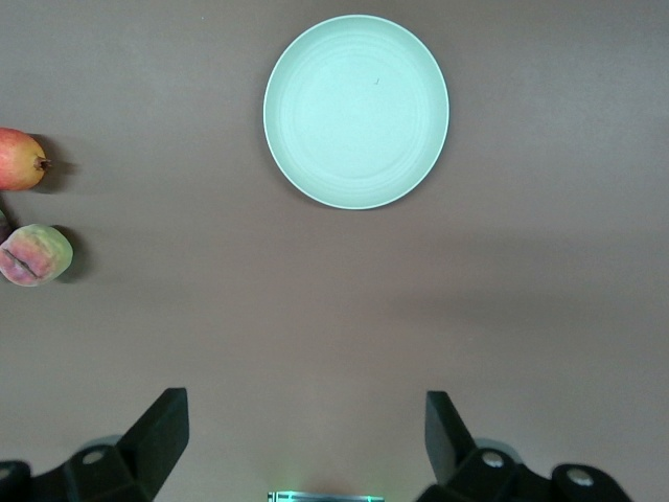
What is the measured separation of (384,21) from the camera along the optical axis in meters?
0.47

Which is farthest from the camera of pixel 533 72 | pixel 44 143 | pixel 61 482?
pixel 44 143

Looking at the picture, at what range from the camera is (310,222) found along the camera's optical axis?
0.55 metres

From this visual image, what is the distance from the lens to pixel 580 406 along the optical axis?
625mm

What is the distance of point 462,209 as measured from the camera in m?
0.55

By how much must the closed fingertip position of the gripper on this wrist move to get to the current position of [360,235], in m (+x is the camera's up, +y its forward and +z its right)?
(0.083, 0.393, 0.042)

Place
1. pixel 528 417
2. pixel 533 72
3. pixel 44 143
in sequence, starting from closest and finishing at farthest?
pixel 533 72 → pixel 44 143 → pixel 528 417

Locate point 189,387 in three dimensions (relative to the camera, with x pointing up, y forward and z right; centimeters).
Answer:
(-21.0, 62.8, -23.0)

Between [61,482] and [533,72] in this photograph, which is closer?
[61,482]

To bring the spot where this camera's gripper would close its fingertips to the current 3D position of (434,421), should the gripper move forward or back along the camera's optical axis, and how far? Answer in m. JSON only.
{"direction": "back", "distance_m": 0.030}

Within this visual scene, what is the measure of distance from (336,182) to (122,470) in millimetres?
453

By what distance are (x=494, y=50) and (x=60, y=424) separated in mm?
841

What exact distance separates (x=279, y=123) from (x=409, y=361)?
1.265 ft

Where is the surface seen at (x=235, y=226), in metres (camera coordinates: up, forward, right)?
(0.036, 0.557, -0.139)

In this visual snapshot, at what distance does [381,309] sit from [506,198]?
0.23 m

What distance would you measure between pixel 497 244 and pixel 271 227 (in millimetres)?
312

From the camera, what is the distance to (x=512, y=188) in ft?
1.76

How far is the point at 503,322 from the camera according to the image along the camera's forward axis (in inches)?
23.17

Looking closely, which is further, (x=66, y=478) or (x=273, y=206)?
(x=273, y=206)

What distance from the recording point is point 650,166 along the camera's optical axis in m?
0.53

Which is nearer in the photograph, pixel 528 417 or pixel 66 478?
pixel 66 478

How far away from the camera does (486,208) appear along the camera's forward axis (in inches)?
21.40

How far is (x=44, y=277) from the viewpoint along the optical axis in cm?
52.1

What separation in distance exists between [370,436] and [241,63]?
577 mm

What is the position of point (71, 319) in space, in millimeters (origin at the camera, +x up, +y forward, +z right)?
(-100, 598, -396)

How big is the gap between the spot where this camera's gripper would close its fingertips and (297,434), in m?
0.54

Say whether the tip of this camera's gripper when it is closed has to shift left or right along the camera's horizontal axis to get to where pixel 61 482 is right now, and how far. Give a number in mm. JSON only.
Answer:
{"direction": "left", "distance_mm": 57}
